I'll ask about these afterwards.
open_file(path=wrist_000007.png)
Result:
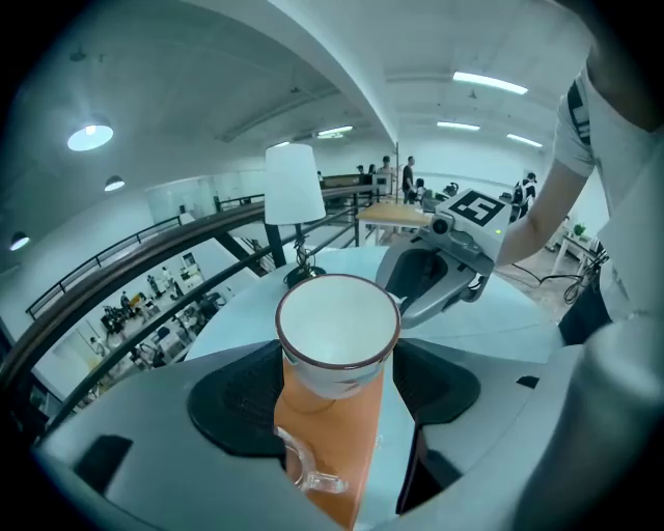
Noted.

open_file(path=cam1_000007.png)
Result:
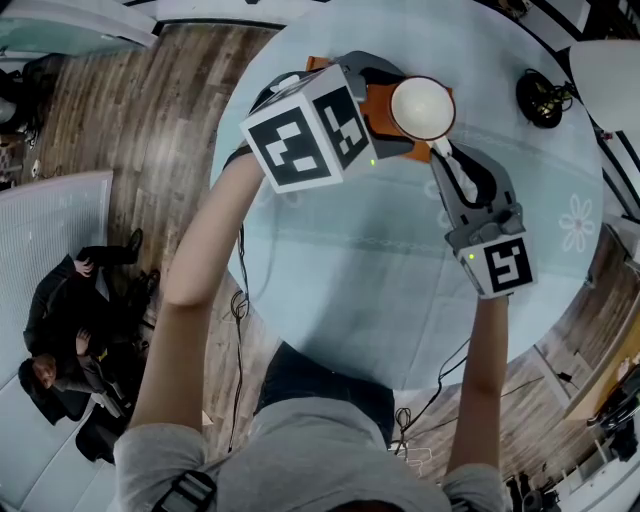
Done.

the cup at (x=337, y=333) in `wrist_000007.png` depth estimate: 8.2 cm
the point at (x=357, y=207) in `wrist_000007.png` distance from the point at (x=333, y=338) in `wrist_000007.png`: 180.4 cm
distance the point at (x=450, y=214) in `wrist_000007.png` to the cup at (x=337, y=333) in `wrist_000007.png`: 17.6 cm
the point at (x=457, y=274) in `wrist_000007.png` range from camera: 13.3 cm
